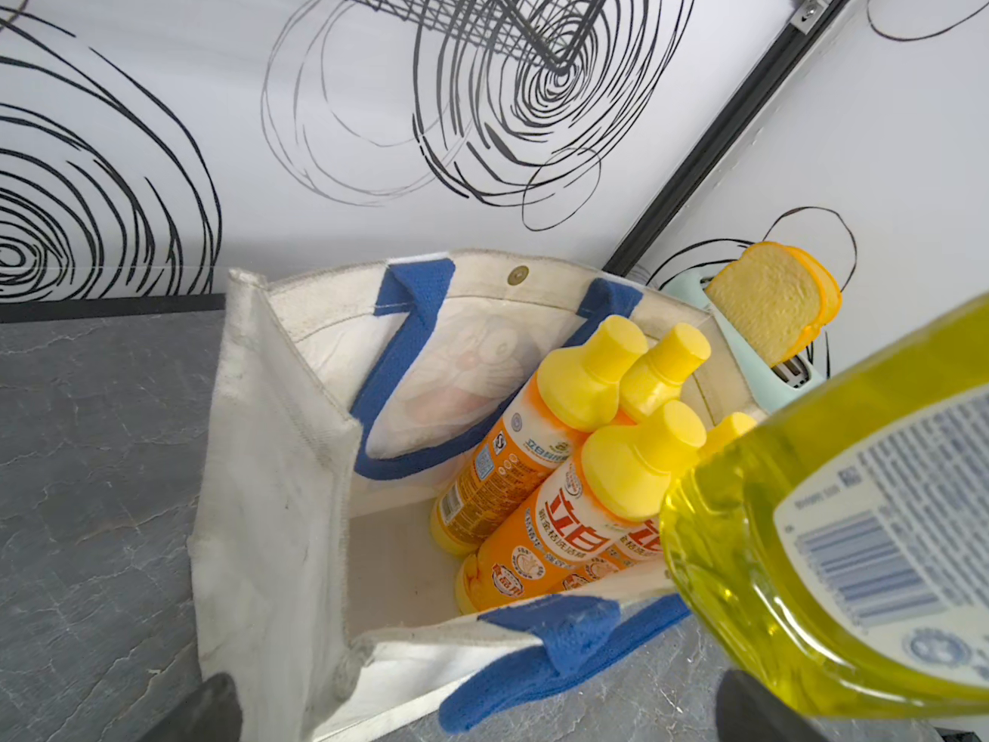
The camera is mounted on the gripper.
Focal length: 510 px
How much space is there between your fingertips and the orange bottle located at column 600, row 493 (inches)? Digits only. 7.5
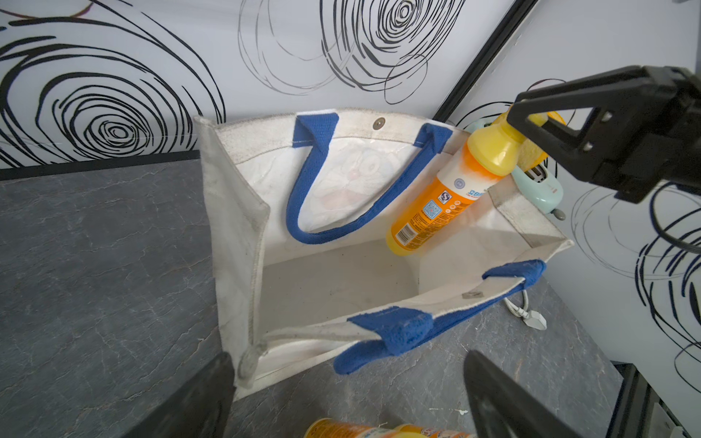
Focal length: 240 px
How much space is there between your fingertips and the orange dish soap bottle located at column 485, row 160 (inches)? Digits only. 8.7
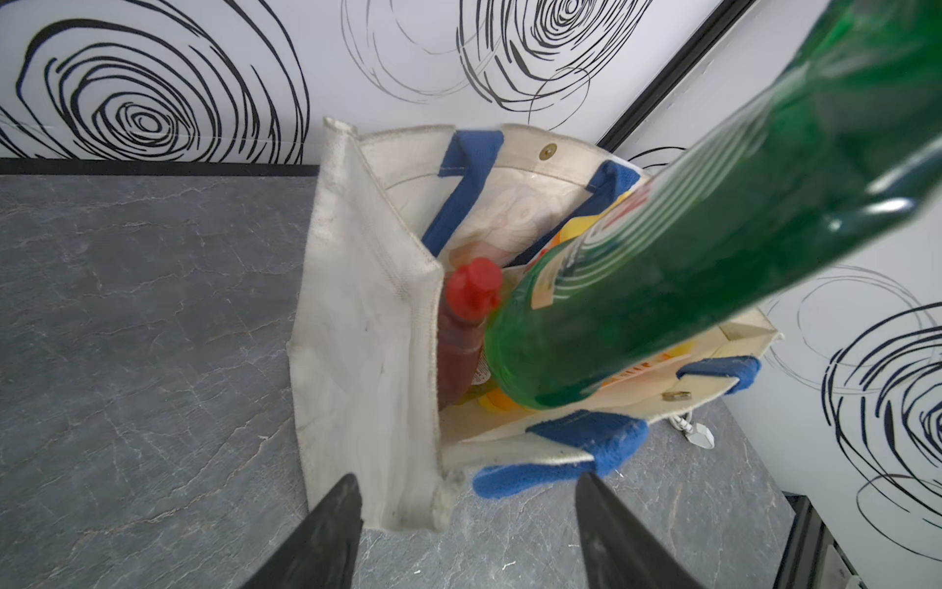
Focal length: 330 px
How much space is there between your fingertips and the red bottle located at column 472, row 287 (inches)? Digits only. 4.0
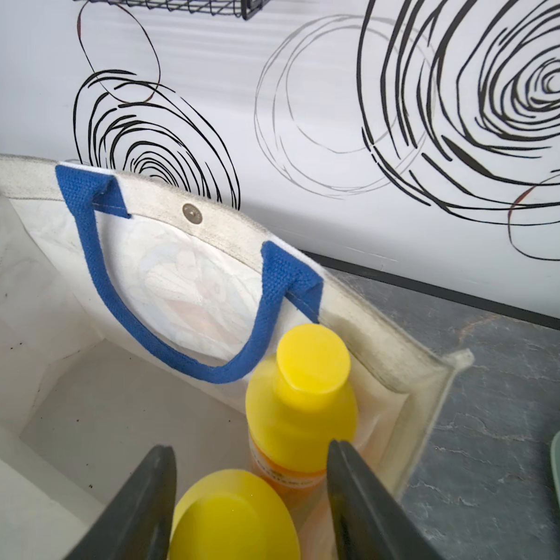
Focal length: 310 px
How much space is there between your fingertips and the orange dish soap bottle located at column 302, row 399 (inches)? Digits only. 1.1
